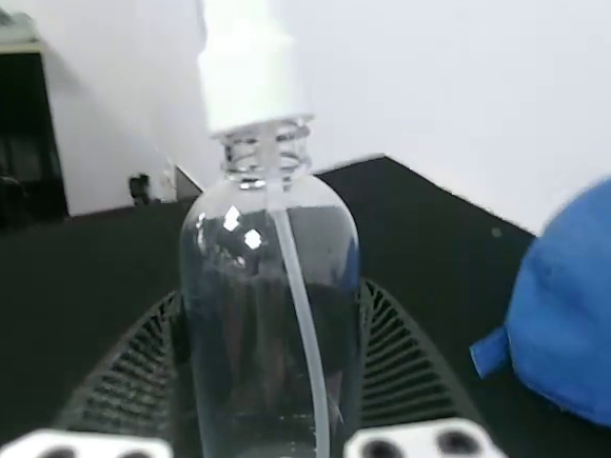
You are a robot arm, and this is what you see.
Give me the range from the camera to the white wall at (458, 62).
approx. 489 mm
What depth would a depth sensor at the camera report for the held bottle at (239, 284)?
approx. 107 mm
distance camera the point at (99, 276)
approx. 329 mm
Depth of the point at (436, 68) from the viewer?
approx. 513 mm
